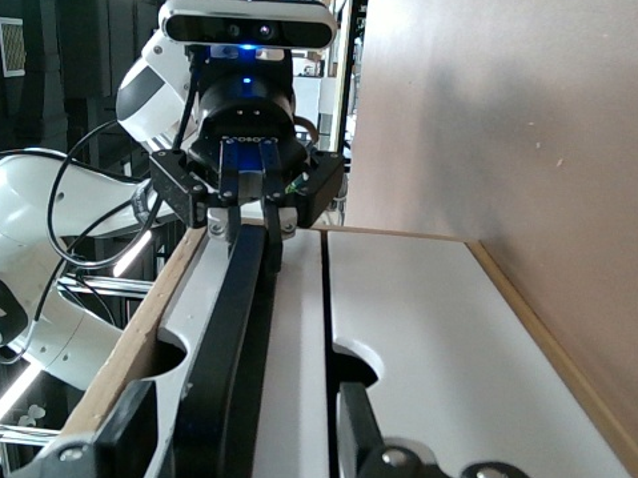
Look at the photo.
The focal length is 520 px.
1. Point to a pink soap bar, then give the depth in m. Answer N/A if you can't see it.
N/A
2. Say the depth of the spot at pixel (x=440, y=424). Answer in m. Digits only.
0.192
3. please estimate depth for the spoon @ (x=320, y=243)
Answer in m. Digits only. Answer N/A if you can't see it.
N/A
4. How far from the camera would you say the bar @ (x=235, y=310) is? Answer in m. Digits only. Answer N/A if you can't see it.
0.193
